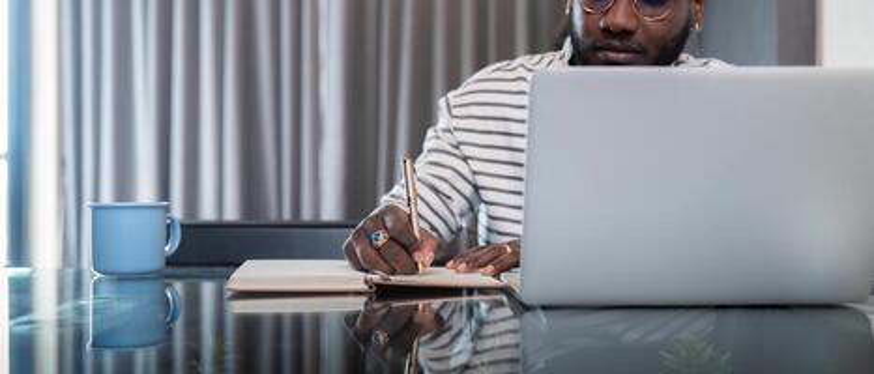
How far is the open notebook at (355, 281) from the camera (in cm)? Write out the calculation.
Edge pixels: (227, 281), (501, 281)
Actual size ~ 28.2 cm
Apparent size = 501 - 227 = 274 px
Focal length ~ 920 px
Distance = focal length * actual size / apparent size = 920 * 28.2 / 274 = 94.7 cm
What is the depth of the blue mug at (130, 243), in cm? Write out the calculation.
Edge pixels: (91, 238), (181, 238)
Actual size ~ 10.5 cm
Apparent size = 181 - 91 = 90 px
Distance = focal length * actual size / apparent size = 920 * 10.5 / 90 = 107.3 cm
